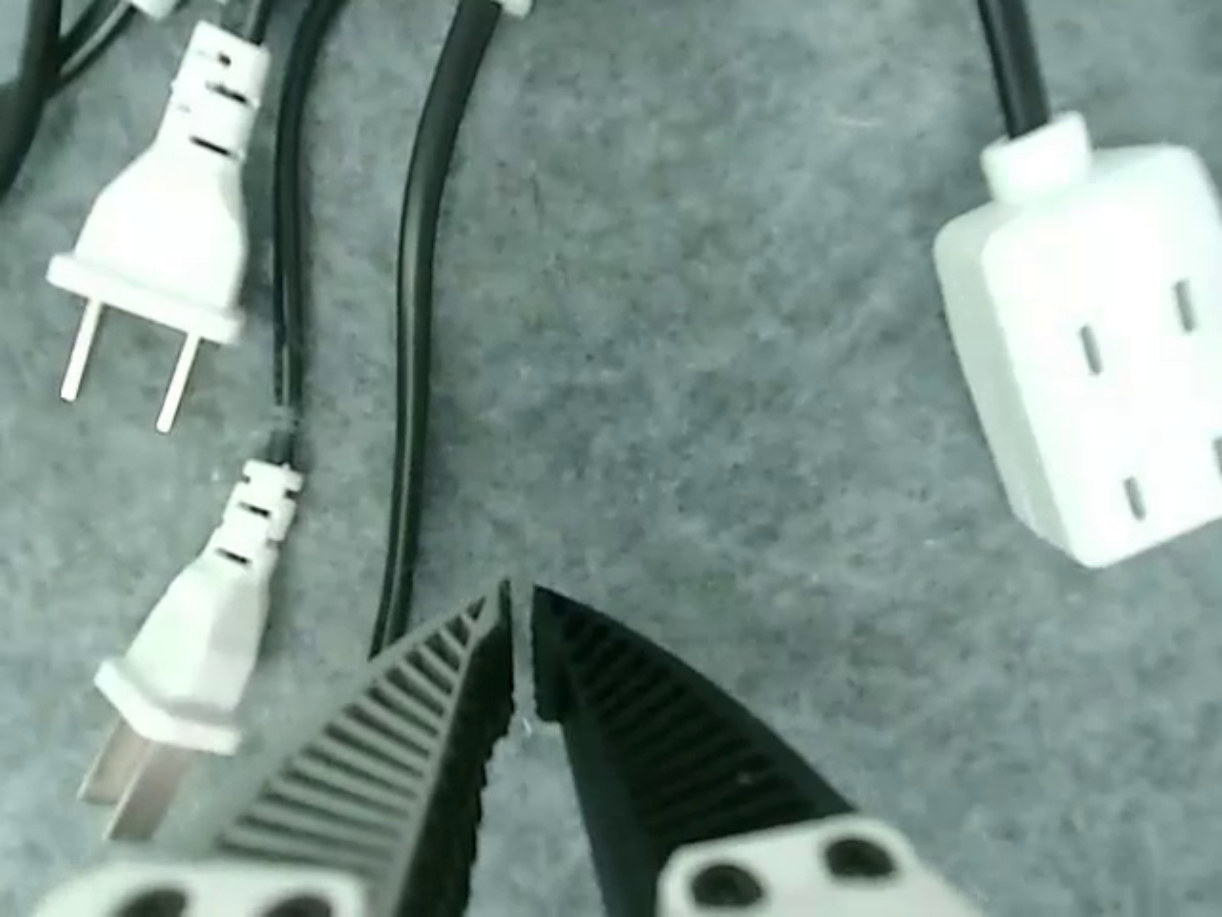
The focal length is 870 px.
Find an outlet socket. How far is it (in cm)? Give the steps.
Position in the image: (1108, 335)
Opposite edges: (1077, 115), (1077, 560)
Size in pixels = 560 − 115 = 445 px
True size ≈ 5.3 cm
Depth = focal length × true size / size in pixels = 870 × 5.3 / 445 = 10.4 cm
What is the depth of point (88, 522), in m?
0.115
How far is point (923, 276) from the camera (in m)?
0.113
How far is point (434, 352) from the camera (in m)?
0.114
